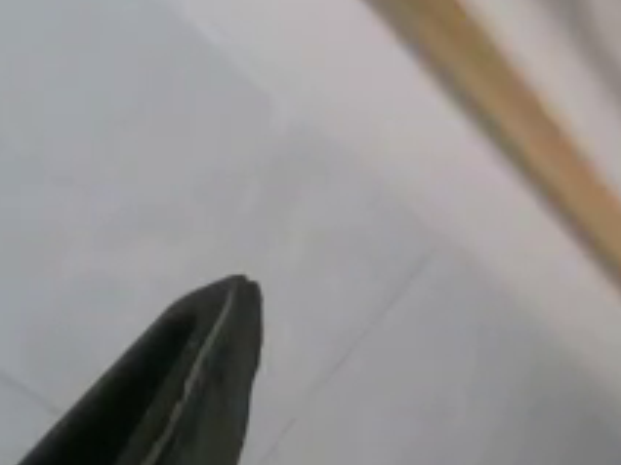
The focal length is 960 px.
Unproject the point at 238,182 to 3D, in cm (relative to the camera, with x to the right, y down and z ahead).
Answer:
(-3.5, -2.6, 54.4)

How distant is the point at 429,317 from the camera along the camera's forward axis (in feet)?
2.003

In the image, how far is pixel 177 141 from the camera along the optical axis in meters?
0.527

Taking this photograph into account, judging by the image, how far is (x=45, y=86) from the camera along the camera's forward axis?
50.1 centimetres

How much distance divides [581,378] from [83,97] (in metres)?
0.375

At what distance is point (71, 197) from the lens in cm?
52.3

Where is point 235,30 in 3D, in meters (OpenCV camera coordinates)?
(-0.030, -0.091, 0.472)

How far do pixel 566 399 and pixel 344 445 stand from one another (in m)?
0.168

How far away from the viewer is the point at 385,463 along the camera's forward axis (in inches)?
25.29

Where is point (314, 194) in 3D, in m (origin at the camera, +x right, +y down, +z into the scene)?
(0.005, -0.021, 0.558)

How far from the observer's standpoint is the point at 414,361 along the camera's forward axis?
24.41 inches

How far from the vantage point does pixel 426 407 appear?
0.636 m

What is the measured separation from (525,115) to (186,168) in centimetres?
40.6

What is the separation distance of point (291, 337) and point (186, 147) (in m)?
0.129

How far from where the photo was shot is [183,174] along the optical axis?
53.3cm

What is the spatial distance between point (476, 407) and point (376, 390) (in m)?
0.079

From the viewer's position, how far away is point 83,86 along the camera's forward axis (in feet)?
1.657
